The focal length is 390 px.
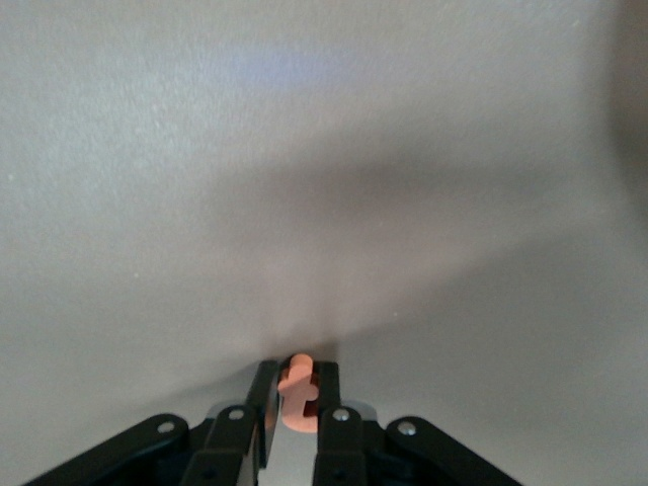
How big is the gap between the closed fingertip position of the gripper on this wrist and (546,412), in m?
0.11

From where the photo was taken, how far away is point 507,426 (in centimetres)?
17.0

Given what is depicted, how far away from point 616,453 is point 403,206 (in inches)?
5.92

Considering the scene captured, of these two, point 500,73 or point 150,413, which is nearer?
point 500,73

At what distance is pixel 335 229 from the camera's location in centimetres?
14.6

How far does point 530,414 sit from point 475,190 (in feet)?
0.34

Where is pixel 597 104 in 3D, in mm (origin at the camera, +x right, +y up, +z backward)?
(95, 49, -136)

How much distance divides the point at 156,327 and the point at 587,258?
0.562 feet

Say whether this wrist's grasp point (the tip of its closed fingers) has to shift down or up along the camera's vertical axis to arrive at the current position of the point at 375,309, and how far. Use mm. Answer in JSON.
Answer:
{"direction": "up", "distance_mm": 34}

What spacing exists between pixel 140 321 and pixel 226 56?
104mm

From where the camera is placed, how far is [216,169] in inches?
5.52

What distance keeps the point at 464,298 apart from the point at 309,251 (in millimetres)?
64

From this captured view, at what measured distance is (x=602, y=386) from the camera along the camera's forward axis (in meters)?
0.17

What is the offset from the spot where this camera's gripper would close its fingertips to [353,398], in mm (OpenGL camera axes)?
(22, -5, -1)

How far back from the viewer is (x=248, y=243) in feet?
0.48

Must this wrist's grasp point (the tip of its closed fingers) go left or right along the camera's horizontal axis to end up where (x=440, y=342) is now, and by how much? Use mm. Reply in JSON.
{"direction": "right", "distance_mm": 57}

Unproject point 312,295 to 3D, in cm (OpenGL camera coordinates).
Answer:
(-0.5, -2.0, -15.3)

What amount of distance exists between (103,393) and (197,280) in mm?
66

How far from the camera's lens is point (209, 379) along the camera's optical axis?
6.33 inches

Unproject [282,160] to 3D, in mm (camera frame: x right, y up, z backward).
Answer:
(-16, 30, -140)

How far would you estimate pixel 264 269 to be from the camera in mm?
150

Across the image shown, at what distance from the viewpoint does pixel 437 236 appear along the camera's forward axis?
14.8 cm

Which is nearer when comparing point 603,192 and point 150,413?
point 603,192

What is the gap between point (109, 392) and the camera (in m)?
0.16

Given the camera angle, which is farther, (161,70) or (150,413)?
(150,413)
